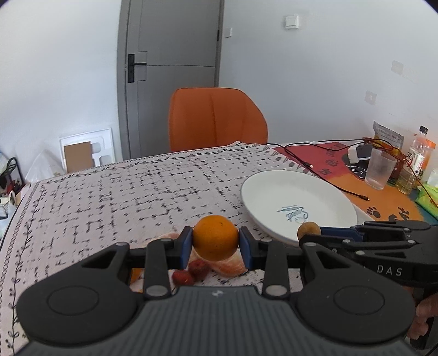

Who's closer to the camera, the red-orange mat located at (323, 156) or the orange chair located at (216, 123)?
The red-orange mat.
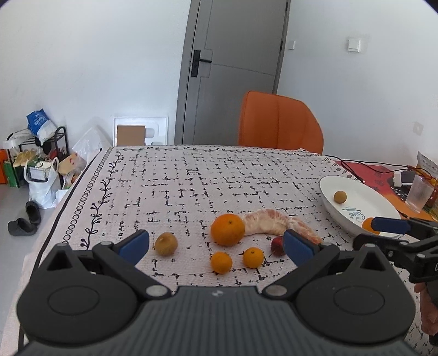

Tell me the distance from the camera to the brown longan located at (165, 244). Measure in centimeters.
21.3 cm.
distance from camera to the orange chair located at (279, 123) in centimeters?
88.2 cm.
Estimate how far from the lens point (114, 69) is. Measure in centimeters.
128.5 cm.
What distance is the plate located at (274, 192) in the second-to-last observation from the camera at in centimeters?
37.1 cm.
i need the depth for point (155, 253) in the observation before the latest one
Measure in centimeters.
8.4 cm.
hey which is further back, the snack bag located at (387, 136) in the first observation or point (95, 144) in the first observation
Point (95, 144) in the first observation.
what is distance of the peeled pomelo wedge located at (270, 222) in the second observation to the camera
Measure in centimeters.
28.1 cm.
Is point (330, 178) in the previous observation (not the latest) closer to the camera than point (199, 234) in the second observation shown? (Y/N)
N.
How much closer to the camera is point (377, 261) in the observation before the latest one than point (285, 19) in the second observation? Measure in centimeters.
125.0 cm.
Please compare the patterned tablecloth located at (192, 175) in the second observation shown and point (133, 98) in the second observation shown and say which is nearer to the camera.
The patterned tablecloth located at (192, 175) in the second observation shown.
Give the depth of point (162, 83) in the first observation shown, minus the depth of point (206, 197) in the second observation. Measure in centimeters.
114.9 cm.
